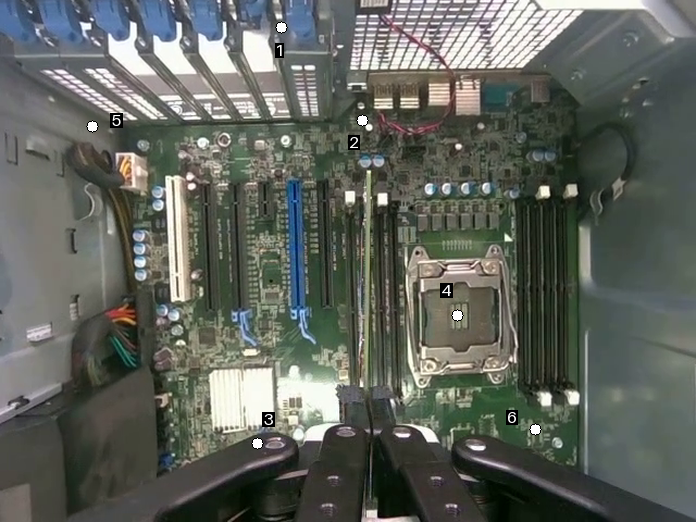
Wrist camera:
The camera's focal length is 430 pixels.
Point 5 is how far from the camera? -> Roughly 26.7 centimetres from the viewpoint.
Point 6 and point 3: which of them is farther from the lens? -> Point 6, by depth.
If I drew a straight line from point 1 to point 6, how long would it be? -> About 31.4 centimetres.
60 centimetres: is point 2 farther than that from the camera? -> no
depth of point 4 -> 31.0 centimetres or so.
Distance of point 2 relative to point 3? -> Around 25.4 centimetres, point to point.
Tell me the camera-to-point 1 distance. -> Approximately 18.9 centimetres.
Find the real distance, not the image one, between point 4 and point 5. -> Around 27.3 centimetres, point to point.
